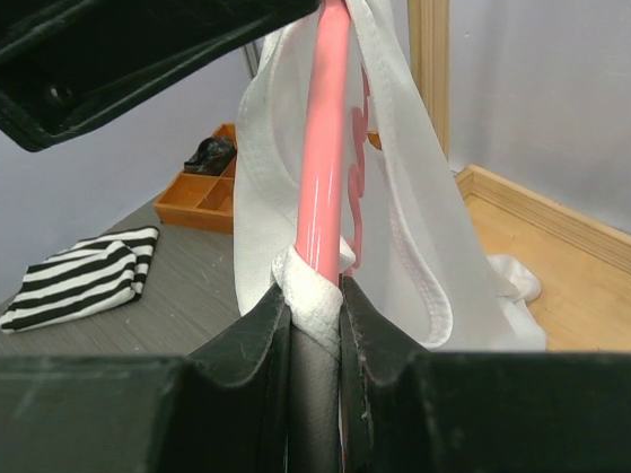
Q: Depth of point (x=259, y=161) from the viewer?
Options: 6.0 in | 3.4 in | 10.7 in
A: 6.0 in
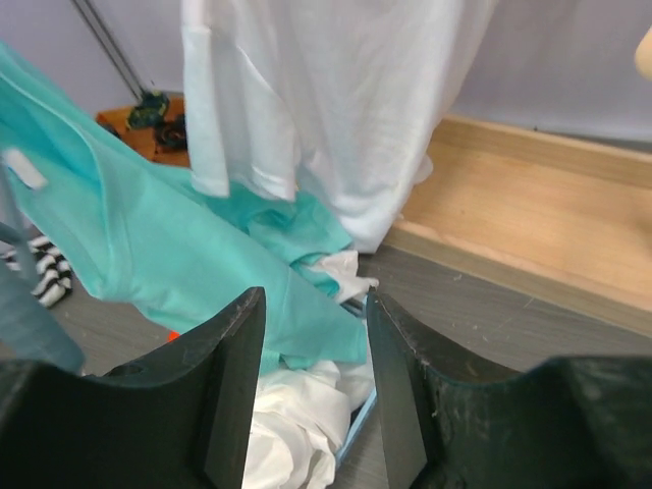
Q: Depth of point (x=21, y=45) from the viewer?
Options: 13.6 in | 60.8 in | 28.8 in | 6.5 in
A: 28.8 in
